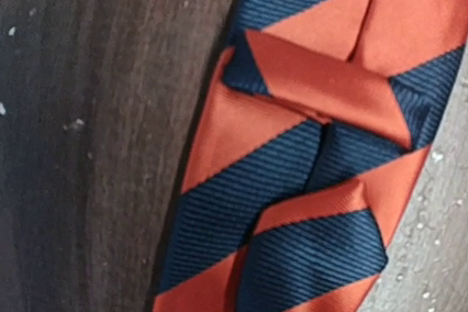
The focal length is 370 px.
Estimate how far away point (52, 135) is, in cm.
8.3
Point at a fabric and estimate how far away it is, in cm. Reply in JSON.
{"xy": [335, 74], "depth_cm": 7.9}
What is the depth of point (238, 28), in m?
0.079
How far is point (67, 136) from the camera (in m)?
0.084
